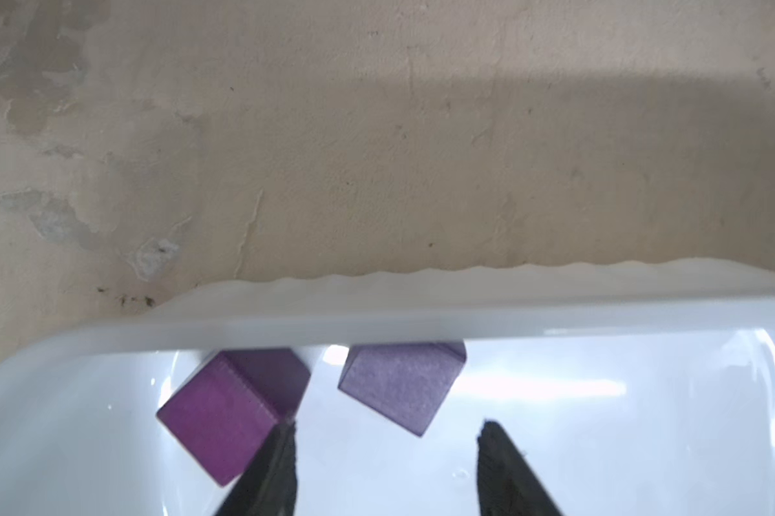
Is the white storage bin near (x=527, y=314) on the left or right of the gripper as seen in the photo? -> right
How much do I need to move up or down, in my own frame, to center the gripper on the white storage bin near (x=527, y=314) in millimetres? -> up by 34 mm
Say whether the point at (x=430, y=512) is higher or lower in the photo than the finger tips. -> lower
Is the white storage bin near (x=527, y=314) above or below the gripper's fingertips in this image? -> above
